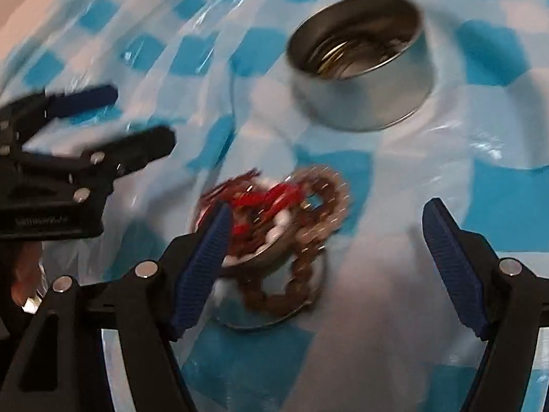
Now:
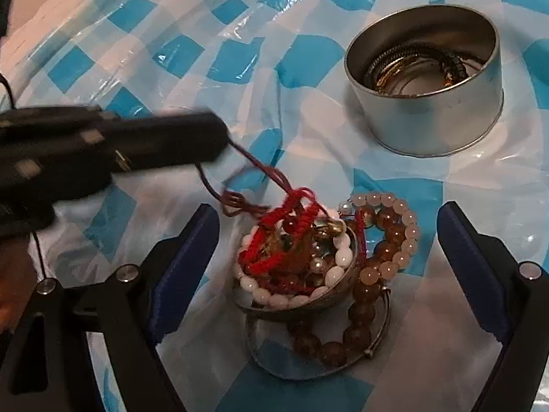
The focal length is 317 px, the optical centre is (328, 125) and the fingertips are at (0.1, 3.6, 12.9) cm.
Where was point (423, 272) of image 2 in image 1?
[355, 233]
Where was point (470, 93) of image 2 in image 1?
[394, 74]
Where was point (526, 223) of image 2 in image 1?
[449, 186]
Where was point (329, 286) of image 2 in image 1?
[268, 244]
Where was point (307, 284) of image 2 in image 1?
[254, 245]
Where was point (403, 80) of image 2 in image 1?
[344, 64]
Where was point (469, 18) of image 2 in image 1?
[398, 6]
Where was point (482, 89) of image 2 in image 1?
[406, 70]
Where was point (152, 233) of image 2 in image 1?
[127, 216]
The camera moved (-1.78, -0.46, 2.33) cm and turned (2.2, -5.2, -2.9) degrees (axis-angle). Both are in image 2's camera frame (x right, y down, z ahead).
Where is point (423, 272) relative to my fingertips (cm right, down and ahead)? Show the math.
Match in image 1: (355, 233)
Lens distortion: too large to triangulate
Depth ≈ 12.7 cm
Right of the camera ≈ 4.3 cm
Down from the camera ≈ 6.6 cm
Offset = (right, down, depth) − fingertips = (4.3, 6.6, 12.7) − (0.1, 3.6, 12.9) = (4.2, 3.0, -0.2) cm
If I closed now, would that point be between the fingertips? no
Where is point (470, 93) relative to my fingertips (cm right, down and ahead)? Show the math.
Match in image 1: (394, 74)
Lens distortion: too large to triangulate
Depth ≈ 14.7 cm
Right of the camera ≈ 7.2 cm
Down from the camera ≈ -1.6 cm
Offset = (right, down, depth) − fingertips = (7.2, -1.6, 14.7) − (0.1, 3.6, 12.9) = (7.1, -5.2, 1.8) cm
If I closed now, would that point be between the fingertips? no
